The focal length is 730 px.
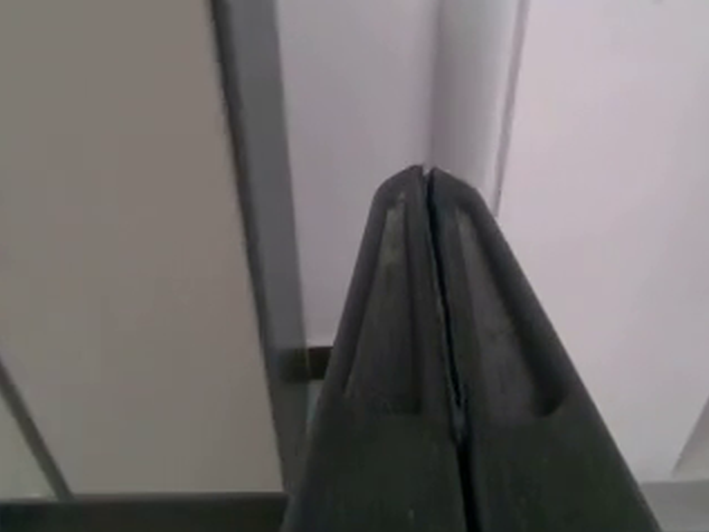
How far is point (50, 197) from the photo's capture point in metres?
0.475

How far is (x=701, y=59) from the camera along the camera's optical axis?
421mm

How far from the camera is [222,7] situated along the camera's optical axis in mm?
391

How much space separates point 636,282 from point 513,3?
256mm

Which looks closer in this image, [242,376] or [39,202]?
[39,202]

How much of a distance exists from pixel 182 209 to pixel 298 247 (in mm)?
358

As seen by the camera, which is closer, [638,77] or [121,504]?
[638,77]

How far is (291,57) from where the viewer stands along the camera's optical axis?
67.1cm

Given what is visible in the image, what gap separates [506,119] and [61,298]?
340 mm

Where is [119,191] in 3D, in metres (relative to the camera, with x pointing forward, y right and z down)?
(0.473, -0.151, -0.048)

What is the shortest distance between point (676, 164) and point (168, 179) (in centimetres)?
33.0

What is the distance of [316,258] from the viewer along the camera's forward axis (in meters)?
0.850

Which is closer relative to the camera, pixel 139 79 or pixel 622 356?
pixel 139 79

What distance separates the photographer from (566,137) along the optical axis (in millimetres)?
457

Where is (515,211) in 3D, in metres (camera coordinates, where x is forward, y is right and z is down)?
(0.499, 0.109, -0.038)

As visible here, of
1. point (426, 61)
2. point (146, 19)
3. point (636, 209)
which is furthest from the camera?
point (426, 61)

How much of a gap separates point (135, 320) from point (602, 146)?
35.7cm

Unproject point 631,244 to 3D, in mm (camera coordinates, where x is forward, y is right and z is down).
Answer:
(524, 199, -15)

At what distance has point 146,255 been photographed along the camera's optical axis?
51.3 centimetres

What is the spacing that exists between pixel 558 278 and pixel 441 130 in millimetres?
184

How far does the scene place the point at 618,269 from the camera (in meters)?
0.540

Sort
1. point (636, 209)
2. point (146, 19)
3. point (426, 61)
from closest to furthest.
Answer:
point (146, 19)
point (636, 209)
point (426, 61)

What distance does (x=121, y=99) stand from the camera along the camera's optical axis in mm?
426
